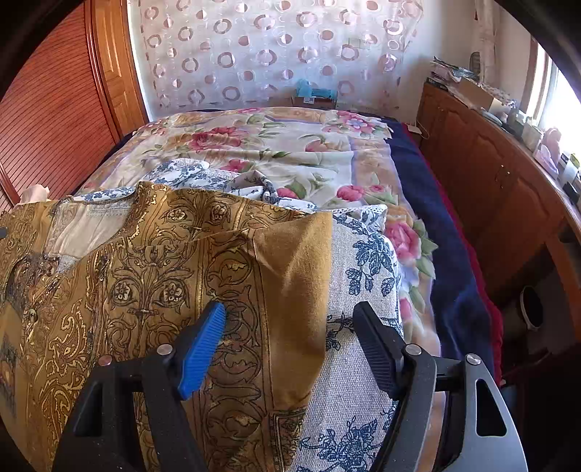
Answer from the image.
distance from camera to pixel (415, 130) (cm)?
Around 147.3 centimeters.

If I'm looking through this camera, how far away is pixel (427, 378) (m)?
About 0.056 meters.

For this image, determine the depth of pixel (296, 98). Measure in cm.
142.4 centimeters or so.

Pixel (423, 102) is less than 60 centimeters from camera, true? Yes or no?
No.

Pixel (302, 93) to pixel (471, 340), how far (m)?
Somewhere around 1.767 meters.

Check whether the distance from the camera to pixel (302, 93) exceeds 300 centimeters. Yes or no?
No.

